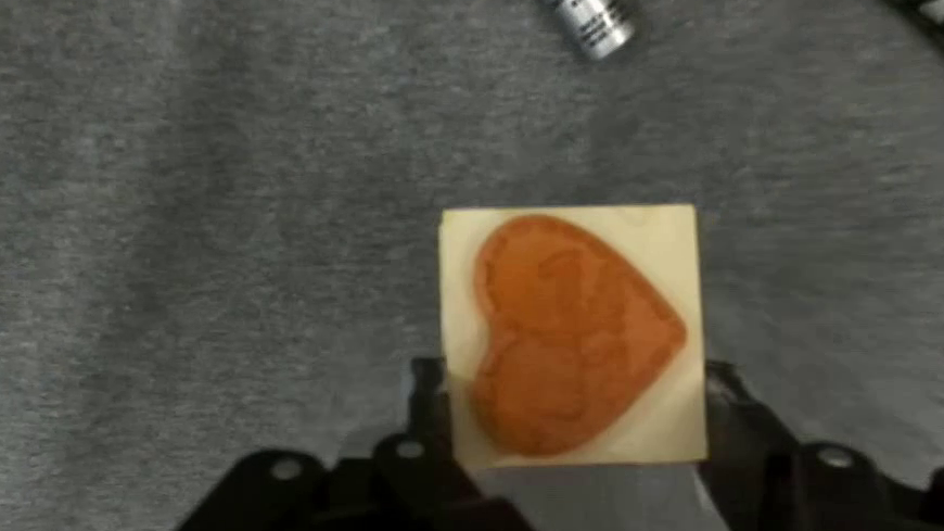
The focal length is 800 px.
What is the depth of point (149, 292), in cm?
22.5
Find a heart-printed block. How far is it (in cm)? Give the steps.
Location: (586, 329)
Endpoints: (473, 408), (623, 257)
Span in the image = √((623 - 473)² + (408 - 257)²) = 213 px
Actual span ≈ 4.1 cm
Distance = focal length × actual span / span in the image = 800 × 4.1 / 213 = 15.4 cm
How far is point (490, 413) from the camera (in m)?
0.152
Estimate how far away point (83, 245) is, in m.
0.220
